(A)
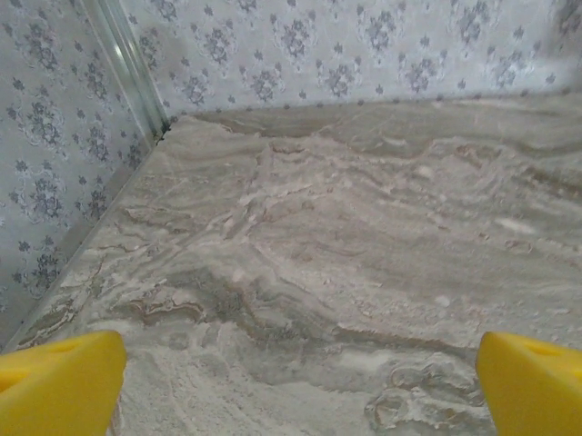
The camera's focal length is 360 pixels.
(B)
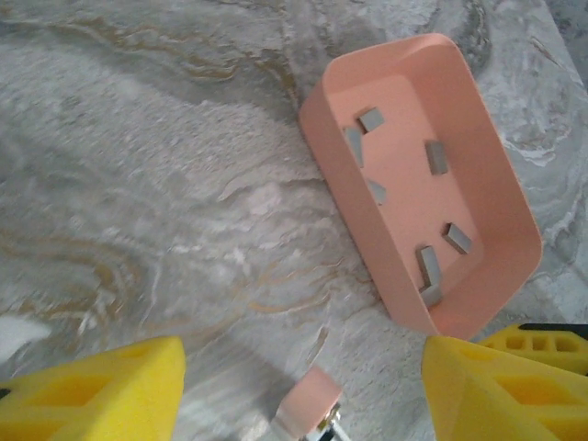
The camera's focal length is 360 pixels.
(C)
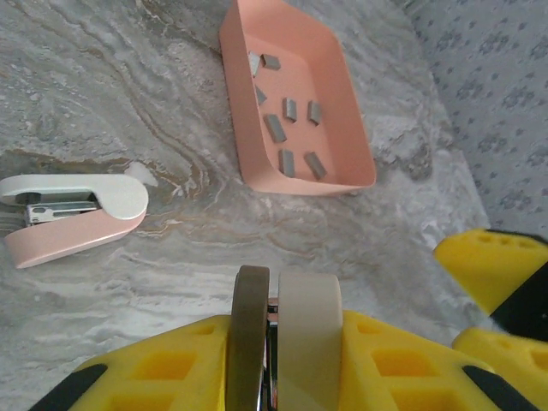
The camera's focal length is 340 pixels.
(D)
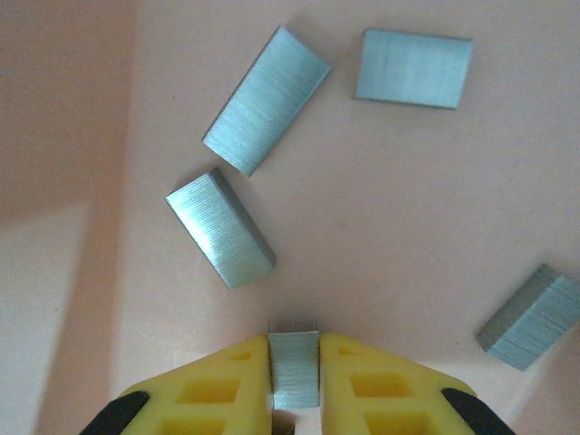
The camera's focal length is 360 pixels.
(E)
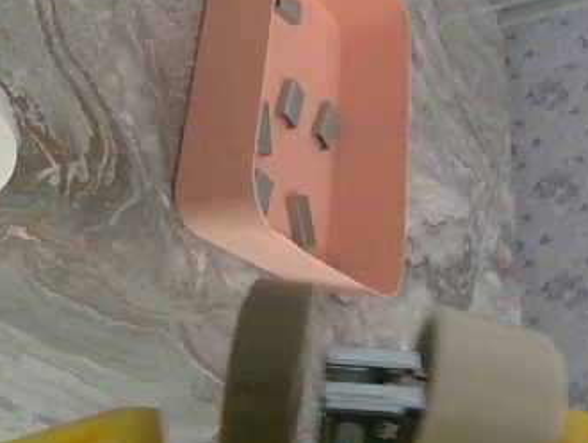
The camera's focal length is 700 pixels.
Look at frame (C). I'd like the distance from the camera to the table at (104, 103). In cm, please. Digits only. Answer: 22.0
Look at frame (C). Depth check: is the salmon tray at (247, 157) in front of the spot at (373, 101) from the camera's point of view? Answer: Yep.
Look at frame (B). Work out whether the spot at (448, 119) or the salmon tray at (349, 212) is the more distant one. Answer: spot at (448, 119)
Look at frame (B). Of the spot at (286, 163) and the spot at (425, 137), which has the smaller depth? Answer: spot at (286, 163)
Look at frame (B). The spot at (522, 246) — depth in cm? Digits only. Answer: 26.8
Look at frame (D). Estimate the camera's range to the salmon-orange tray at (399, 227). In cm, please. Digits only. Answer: 8.3
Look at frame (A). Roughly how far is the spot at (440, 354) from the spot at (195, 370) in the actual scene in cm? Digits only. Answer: 18.2
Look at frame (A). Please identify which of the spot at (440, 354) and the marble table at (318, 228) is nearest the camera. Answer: spot at (440, 354)
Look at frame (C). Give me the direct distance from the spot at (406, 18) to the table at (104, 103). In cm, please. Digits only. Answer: 64.0
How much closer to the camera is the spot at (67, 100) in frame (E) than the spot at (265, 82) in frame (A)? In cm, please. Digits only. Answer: 30.8
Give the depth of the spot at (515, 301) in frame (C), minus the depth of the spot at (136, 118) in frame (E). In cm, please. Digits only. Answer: -5.4
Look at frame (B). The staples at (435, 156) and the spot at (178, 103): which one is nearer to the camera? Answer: spot at (178, 103)
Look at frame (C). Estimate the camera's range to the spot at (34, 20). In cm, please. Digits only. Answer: 20.8
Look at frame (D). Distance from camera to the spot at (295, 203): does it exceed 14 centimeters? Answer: Nope.
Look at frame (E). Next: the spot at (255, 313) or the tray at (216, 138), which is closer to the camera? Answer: spot at (255, 313)
